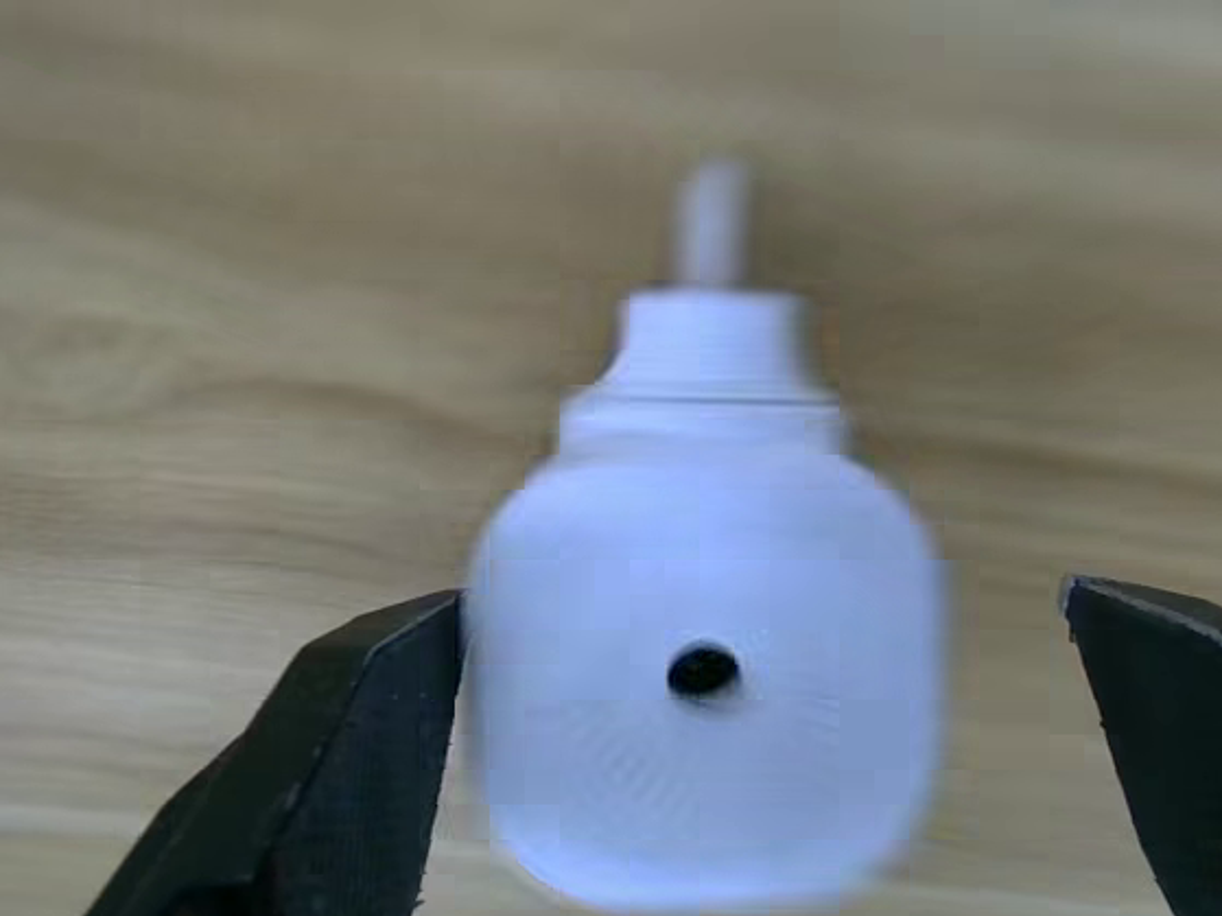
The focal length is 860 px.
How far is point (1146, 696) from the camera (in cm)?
8.5
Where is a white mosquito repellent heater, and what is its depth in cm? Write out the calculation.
Location: (707, 628)
Endpoints: (482, 538), (927, 538)
Size in the image = 927 - 482 = 445 px
Physical size ~ 4.9 cm
Distance from the camera = focal length * physical size / size in the image = 860 * 4.9 / 445 = 9.5 cm
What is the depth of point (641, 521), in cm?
9.0
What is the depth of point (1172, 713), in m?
0.080
